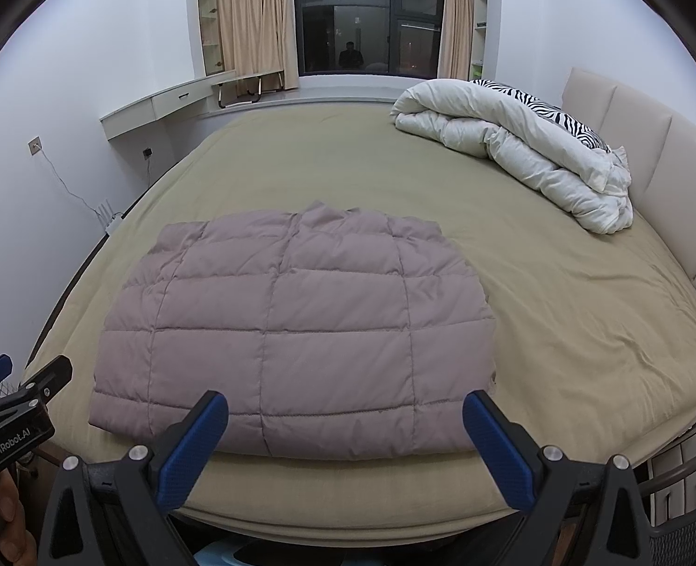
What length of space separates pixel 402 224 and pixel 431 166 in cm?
47.4

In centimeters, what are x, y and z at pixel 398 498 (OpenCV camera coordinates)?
(5.0, 20.2, 21.1)

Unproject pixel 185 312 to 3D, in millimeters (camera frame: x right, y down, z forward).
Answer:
(-187, 31, 292)

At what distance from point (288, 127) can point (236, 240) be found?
0.95 m

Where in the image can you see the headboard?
(642,139)

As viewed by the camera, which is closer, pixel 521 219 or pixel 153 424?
pixel 153 424

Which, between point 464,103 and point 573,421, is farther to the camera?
point 464,103

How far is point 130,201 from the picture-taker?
173.1 cm

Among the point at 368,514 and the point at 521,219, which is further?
the point at 521,219

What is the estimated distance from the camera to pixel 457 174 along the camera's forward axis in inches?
29.77

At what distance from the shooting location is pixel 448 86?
86.7 centimetres

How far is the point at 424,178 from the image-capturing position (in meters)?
0.72

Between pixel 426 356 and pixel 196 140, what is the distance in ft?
9.10

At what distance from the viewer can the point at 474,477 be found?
217 mm

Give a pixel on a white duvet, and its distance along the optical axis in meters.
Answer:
(521, 139), 0.748 meters

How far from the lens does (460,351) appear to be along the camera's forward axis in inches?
11.17

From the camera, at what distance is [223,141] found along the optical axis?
1017 mm

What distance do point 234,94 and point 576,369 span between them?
10.833ft

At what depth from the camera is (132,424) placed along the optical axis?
21.6 cm
